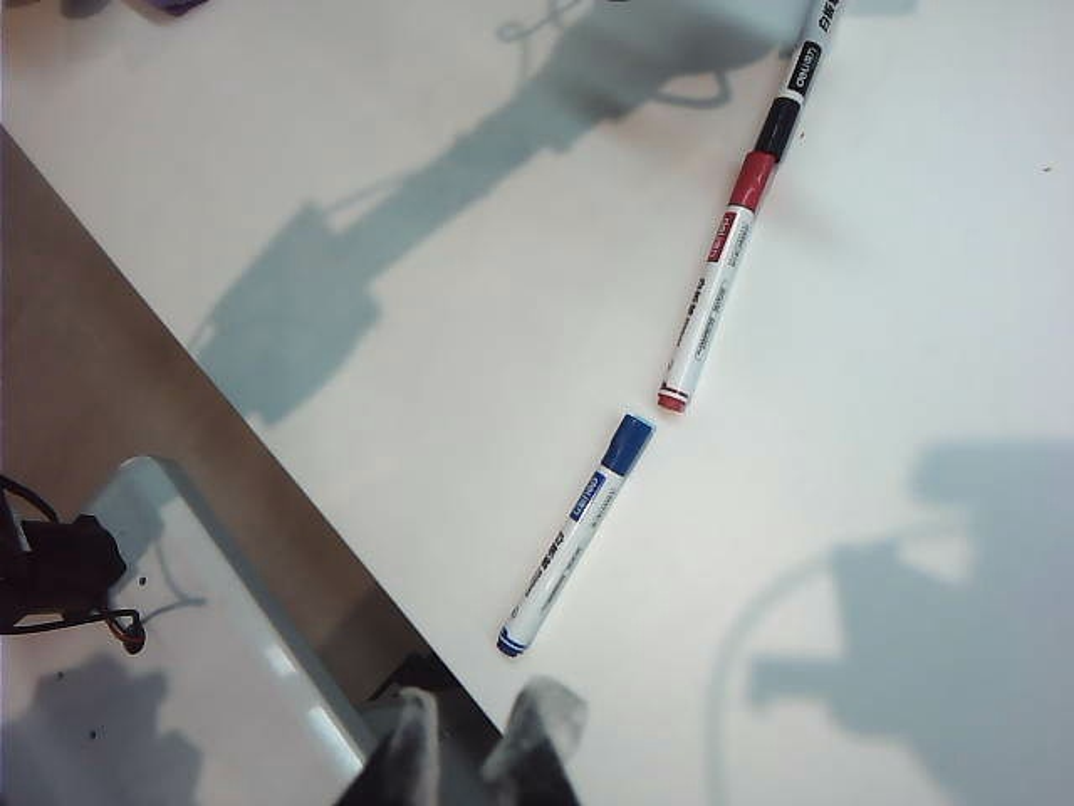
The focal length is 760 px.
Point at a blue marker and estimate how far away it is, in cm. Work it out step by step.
Position in the image: (628, 444)
Edge pixels: (506, 654), (641, 420)
Size in the image = √((641 − 506)² + (654 − 420)²) = 270 px
Actual size ≈ 14.5 cm
Distance = focal length × actual size ÷ size in the image = 760 × 14.5 ÷ 270 = 40.8 cm
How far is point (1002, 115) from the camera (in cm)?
38.2
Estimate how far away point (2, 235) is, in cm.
185.6
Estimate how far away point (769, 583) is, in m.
0.381
